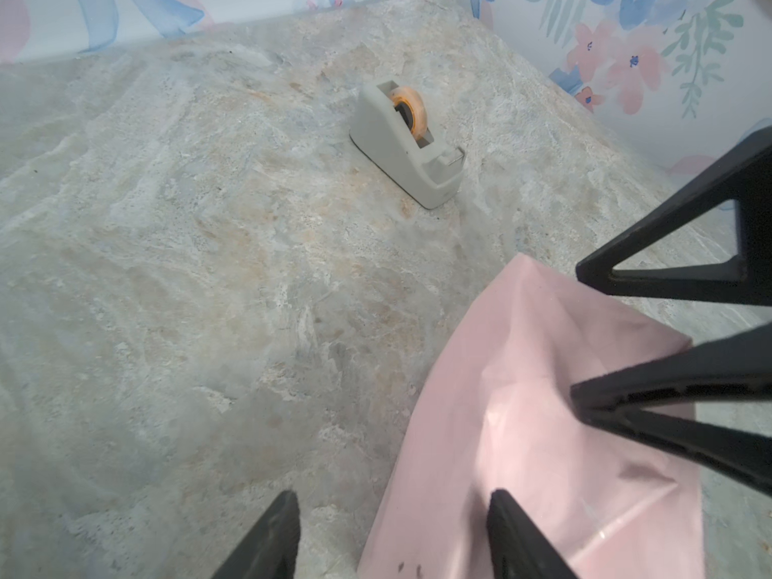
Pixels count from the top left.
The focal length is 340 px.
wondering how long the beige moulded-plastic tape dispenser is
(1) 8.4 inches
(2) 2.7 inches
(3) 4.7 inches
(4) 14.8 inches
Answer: 3
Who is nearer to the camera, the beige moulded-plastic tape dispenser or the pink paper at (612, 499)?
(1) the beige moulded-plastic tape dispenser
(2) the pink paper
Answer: 2
